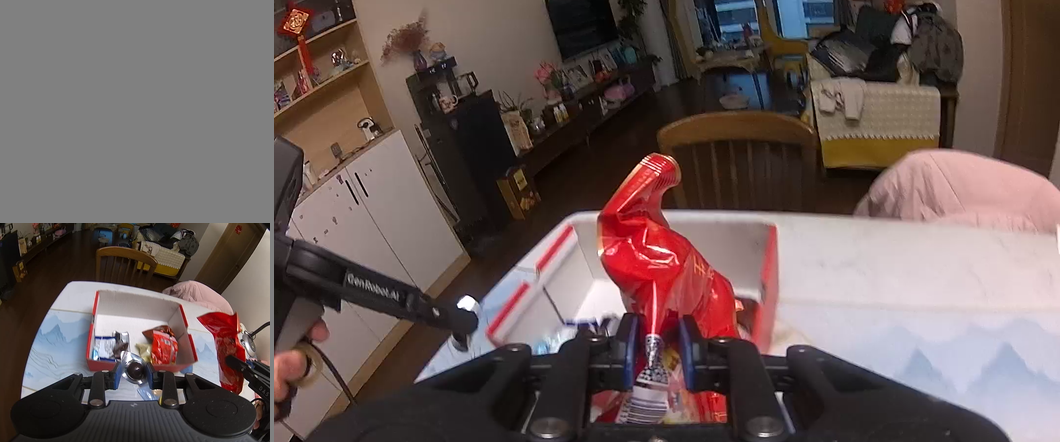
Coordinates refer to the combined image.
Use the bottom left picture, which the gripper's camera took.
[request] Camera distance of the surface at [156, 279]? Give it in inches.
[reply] I'd estimate 77.7 inches.
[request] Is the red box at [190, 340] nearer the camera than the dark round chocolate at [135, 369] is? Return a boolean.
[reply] false
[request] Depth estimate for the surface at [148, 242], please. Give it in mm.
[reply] Approximately 1460 millimeters.
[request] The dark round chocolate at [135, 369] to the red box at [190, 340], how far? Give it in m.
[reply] Close to 0.258 meters.
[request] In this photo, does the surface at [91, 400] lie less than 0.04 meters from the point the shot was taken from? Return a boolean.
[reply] false
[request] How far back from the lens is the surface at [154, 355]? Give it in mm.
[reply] About 341 millimeters from the camera.
